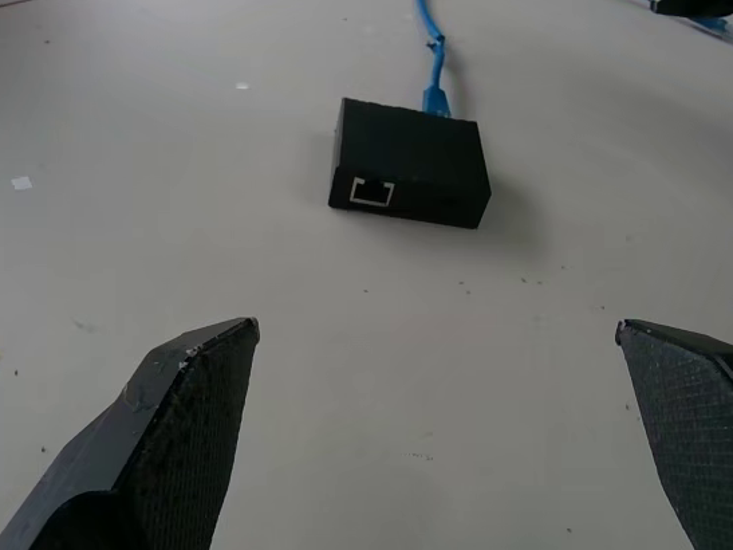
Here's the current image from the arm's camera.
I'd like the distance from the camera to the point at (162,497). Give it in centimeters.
6 cm
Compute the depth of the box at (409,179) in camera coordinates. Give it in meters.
0.19 m
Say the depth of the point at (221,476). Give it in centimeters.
8 cm
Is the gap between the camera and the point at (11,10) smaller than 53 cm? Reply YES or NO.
YES
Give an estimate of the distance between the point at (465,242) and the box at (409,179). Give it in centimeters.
3 cm
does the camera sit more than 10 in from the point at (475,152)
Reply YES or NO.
NO
